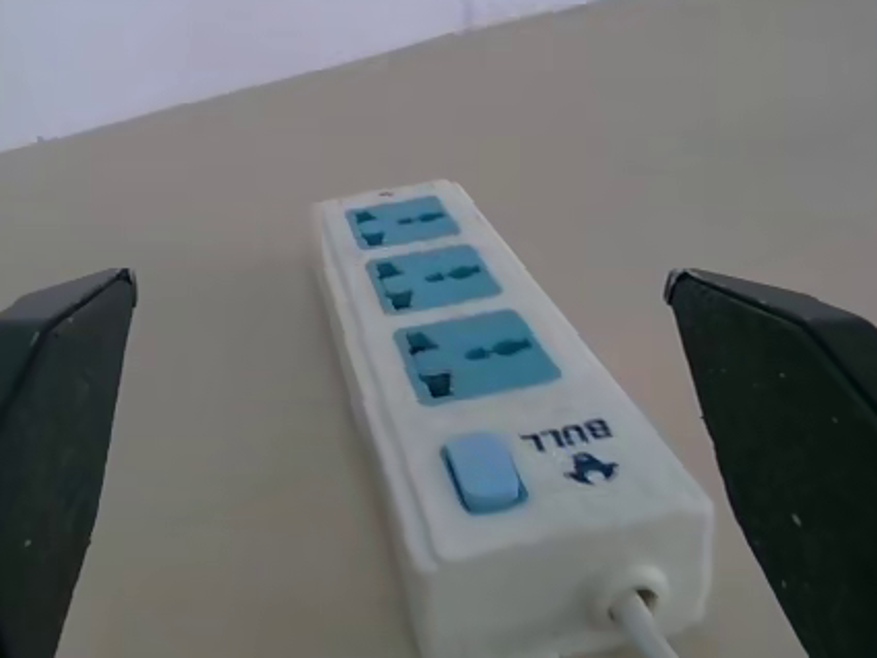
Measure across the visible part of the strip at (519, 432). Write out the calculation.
True size ≈ 5.6 cm
Opposite edges: (380, 470), (632, 403)
Size in the image = √((632 - 380)² + (470 - 403)²) = 261 px
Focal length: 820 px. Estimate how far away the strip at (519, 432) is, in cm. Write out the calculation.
Distance = focal length × true size / size in the image = 820 × 5.6 / 261 = 17.6 cm
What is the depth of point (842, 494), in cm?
6.9
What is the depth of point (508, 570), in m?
0.148
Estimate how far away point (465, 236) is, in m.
0.254
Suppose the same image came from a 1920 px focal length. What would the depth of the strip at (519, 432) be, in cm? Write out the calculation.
Distance = focal length × true size / size in the image = 1920 × 5.6 / 261 = 41.2 cm
